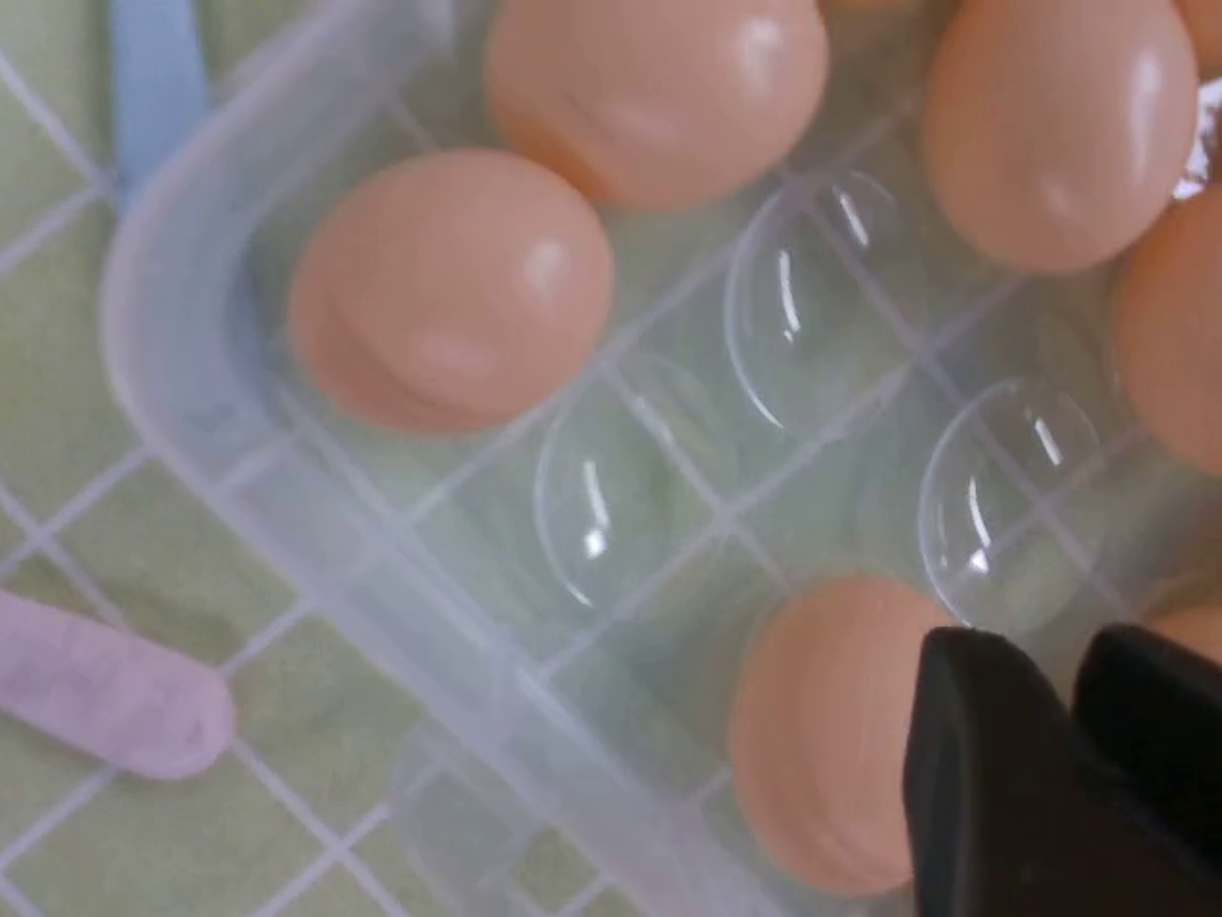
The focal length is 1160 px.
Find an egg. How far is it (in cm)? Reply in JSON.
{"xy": [659, 106], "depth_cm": 17.6}
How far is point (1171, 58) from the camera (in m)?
0.186
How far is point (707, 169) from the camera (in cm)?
18.1
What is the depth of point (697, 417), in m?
0.221
